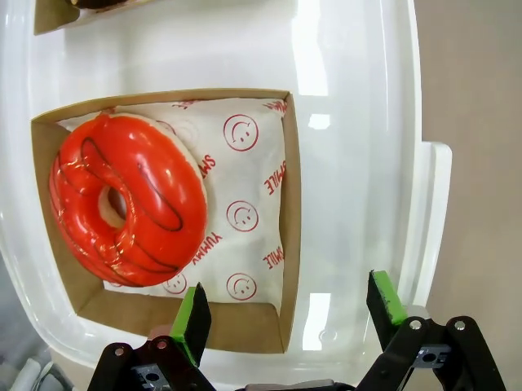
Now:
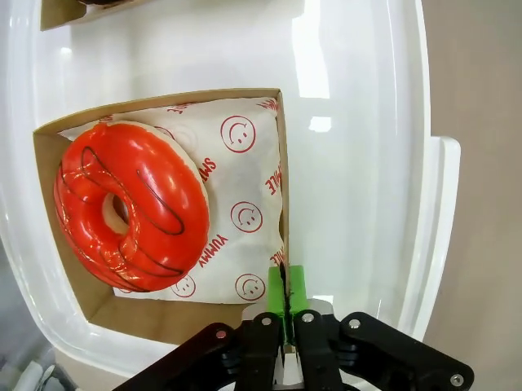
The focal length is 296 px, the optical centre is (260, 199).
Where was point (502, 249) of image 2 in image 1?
[494, 247]
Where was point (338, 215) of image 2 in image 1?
[332, 213]
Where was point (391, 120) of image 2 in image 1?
[384, 120]
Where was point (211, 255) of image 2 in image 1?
[204, 253]
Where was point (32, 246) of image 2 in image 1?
[27, 246]
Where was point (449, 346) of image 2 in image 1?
hidden
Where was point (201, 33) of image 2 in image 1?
[197, 34]
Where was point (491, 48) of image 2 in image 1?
[483, 49]
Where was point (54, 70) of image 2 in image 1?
[49, 70]
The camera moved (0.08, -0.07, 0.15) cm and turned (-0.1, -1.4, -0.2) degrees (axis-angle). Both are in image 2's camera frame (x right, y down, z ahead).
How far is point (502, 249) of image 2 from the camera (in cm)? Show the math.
Match in image 1: (494, 247)
Lens distortion: too large to triangulate
Estimated depth ≈ 15.0 cm
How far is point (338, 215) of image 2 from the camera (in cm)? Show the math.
Match in image 1: (332, 213)
Lens distortion: small
With the camera's turn undone = (332, 213) rotated by (0.1, 1.4, 0.2) degrees = (340, 213)
Disparity in x = 340 − 338 = 2 px, too small to triangulate
Estimated depth ≈ 14.9 cm
